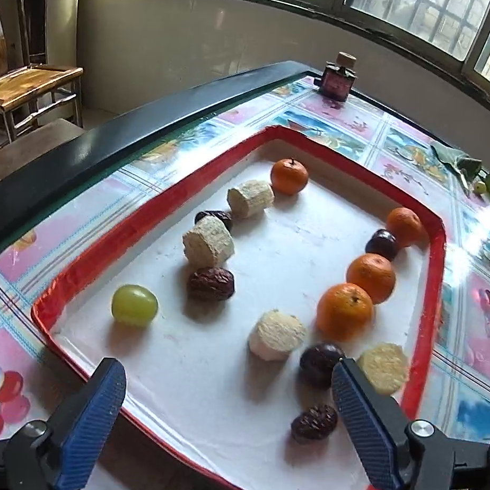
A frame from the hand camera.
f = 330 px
Edge to edge, the green grape located at <133, 302> spans 2.6 cm.
The vector from the green grape located at <133, 302> to the perfume bottle located at <337, 82> has a length of 54.3 cm.
The depth of the green grape located at <133, 302> is 17.3 cm.
